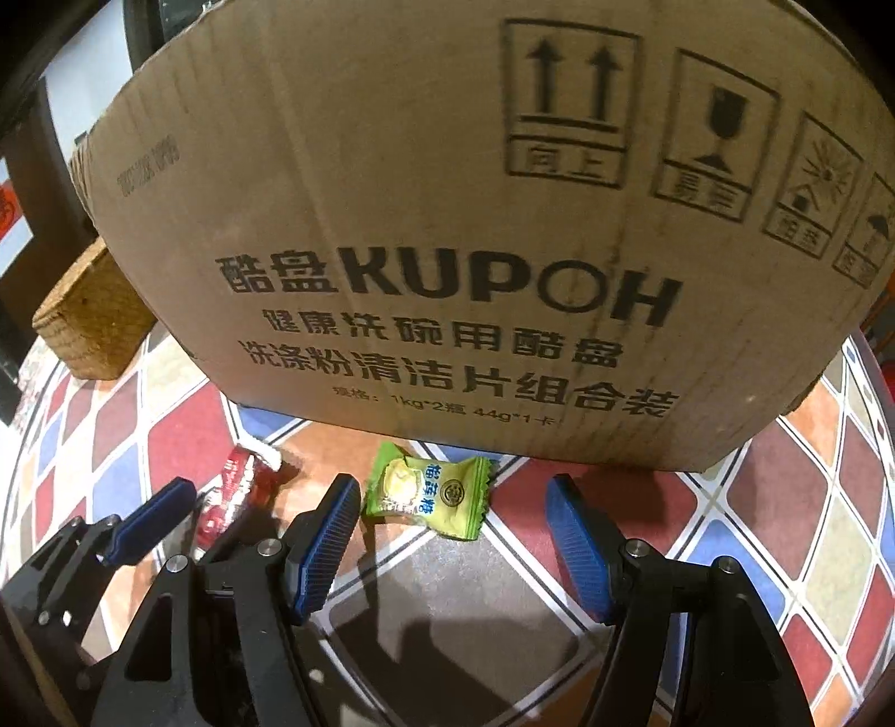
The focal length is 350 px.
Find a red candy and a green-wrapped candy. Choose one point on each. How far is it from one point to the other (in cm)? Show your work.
Red candy: at (238, 486), depth: about 11.5 cm
Green-wrapped candy: at (427, 492), depth: about 11.5 cm
Difference in the image plane: about 7.7 cm
Depth difference = 11.5 - 11.5 = 0.0 cm
Total distance = sqrt(difference in the image plane^2 + depth difference^2) = sqrt(7.7^2 + 0.0^2) = 7.7 cm
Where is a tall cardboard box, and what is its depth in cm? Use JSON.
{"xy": [447, 223], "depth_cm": 5.2}
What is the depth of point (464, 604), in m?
0.10
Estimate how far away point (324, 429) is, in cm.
14.7
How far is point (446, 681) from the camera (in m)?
0.09
